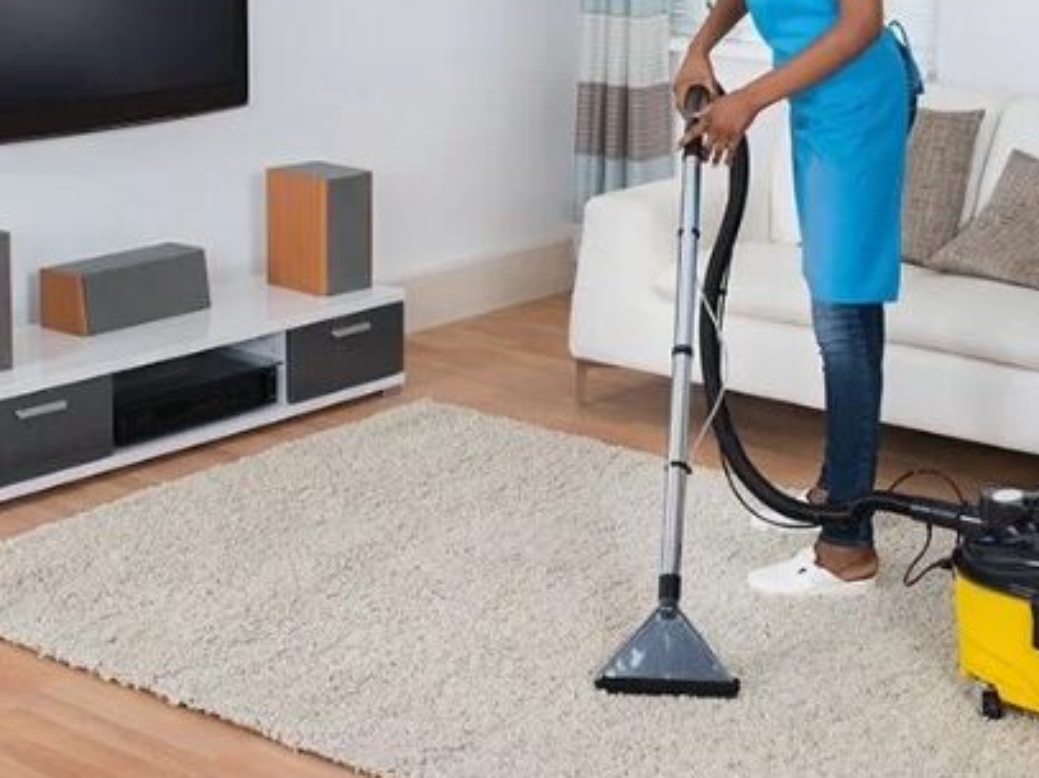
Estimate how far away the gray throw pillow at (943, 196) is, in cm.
485.0
